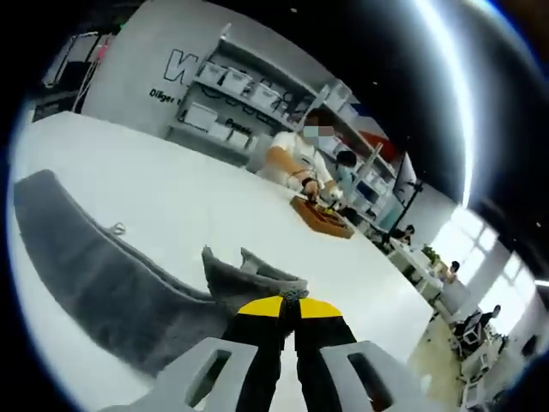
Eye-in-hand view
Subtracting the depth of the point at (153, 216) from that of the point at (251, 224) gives 0.231 meters.
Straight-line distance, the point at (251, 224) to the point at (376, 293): 0.549 meters.
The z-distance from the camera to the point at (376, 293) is 0.608 meters.
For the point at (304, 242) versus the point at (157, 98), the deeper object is the point at (157, 98).
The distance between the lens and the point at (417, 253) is 2.295 meters.
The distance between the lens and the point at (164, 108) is 1.787 meters.
